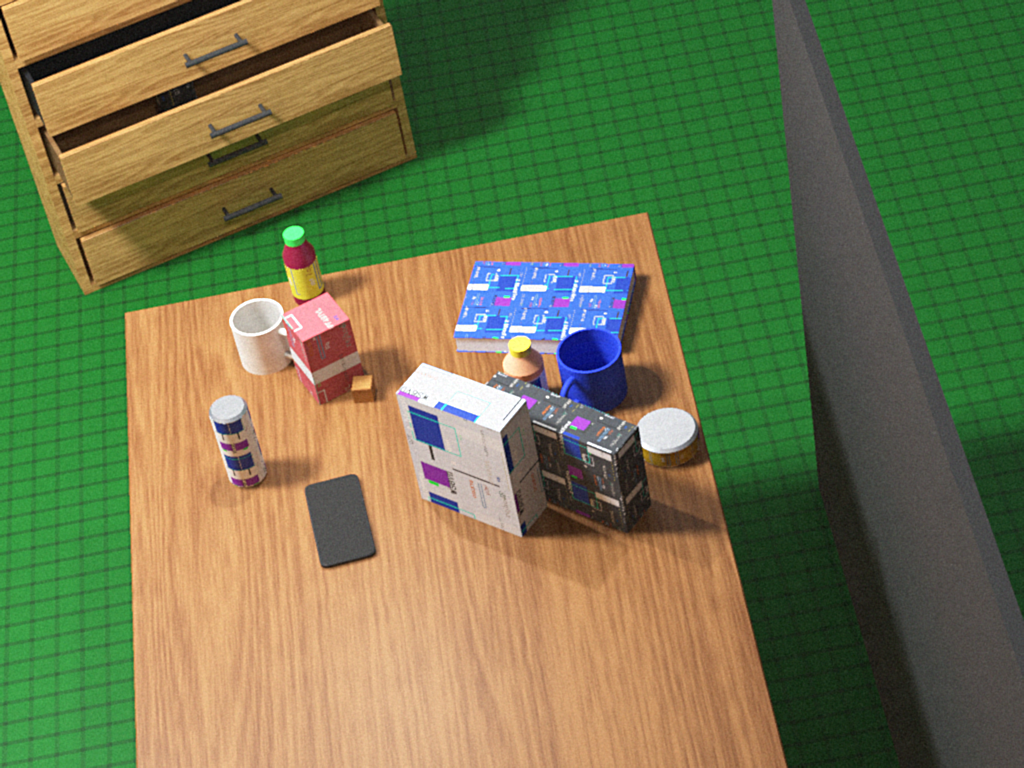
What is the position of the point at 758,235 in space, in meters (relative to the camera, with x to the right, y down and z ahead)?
(0.454, -0.273, 4.920)

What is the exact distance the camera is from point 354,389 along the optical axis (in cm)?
375.8

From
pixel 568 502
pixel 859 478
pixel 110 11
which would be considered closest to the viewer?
pixel 568 502

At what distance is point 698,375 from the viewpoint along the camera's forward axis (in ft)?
15.353

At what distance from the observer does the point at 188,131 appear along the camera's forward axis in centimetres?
482.0

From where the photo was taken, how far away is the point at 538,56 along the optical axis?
212.88 inches

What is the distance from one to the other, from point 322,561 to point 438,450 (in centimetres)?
21.8

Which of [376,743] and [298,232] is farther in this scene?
[298,232]

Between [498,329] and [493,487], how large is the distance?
367mm

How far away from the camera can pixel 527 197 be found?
509.4 cm

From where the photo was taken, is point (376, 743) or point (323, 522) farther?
point (323, 522)

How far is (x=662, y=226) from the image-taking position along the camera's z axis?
497.7cm

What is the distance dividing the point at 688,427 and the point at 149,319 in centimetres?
87.5

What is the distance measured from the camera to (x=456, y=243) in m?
5.028

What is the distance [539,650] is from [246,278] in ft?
5.938

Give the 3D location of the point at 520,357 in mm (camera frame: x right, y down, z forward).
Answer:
(12, -36, 3646)

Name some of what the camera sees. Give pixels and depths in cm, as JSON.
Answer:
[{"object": "bottle", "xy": [302, 266], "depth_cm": 388.6}, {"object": "book", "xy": [542, 303], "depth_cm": 382.8}]

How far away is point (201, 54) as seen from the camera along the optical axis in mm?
4785
